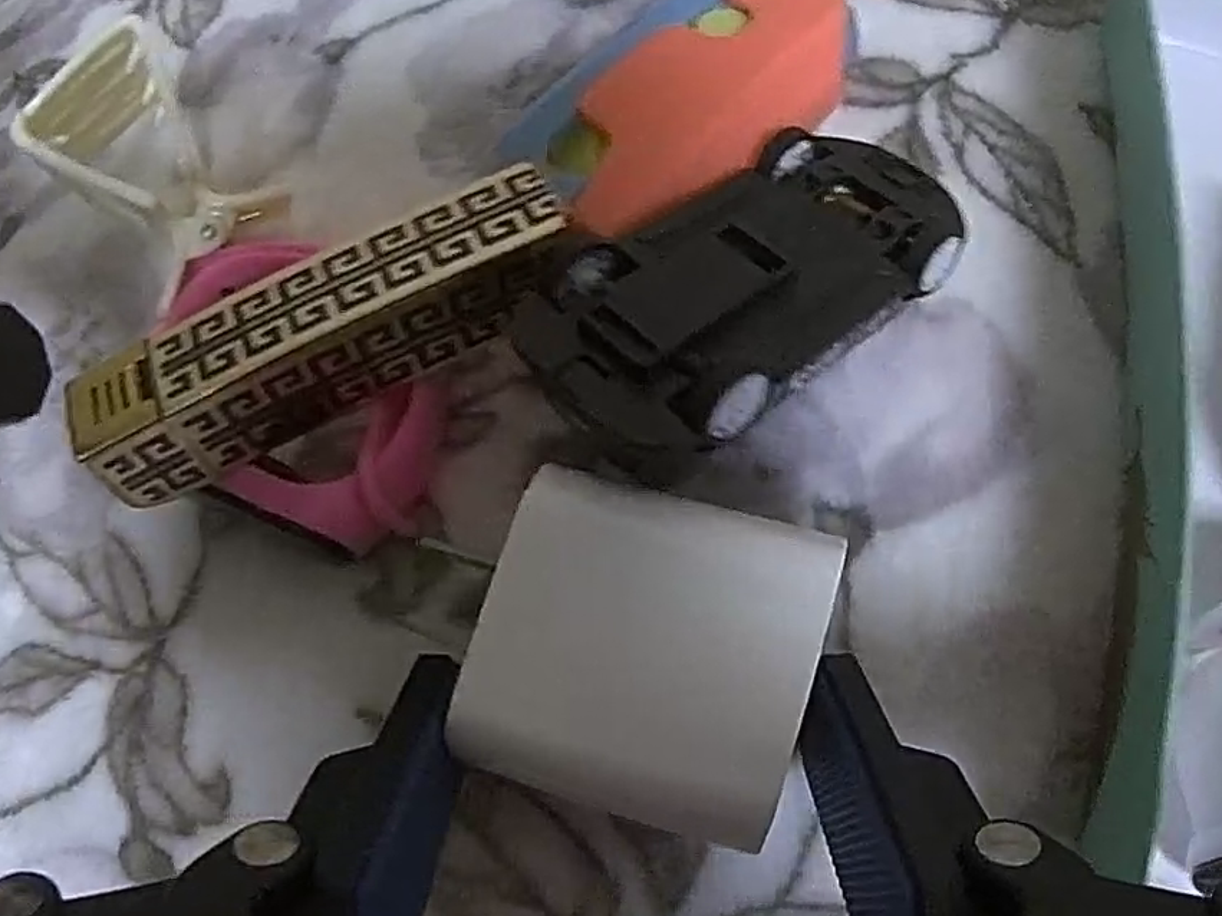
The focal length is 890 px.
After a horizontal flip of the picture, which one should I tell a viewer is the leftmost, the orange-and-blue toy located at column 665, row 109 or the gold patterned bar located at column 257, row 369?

the orange-and-blue toy

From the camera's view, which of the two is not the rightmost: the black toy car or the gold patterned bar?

the gold patterned bar

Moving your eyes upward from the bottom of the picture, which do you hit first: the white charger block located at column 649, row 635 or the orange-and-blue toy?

the white charger block

